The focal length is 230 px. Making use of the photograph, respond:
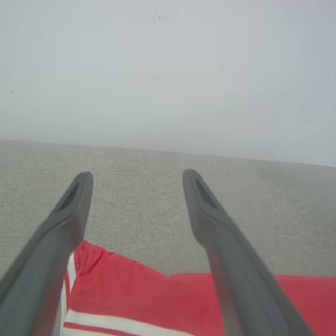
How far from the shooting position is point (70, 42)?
18.89 inches

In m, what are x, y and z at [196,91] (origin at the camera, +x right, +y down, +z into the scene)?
(0.075, -0.204, 0.610)

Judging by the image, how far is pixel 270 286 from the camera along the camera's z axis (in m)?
0.060

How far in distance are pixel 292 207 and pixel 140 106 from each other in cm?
41.2

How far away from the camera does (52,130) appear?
1.899 ft

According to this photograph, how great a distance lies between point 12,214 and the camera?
0.861 ft

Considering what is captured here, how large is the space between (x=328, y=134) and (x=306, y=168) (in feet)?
1.051

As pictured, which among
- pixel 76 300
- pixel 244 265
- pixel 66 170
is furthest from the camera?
pixel 66 170

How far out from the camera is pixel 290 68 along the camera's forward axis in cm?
64.0

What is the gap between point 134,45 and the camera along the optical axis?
51.5cm

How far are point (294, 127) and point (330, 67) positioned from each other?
191 mm

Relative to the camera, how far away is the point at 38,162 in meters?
0.366

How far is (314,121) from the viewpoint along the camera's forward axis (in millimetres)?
761

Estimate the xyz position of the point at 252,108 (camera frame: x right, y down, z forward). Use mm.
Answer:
(246, -173, 681)

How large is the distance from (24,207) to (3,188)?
0.054 metres

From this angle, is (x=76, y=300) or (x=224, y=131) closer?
(x=76, y=300)

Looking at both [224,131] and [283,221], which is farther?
[224,131]
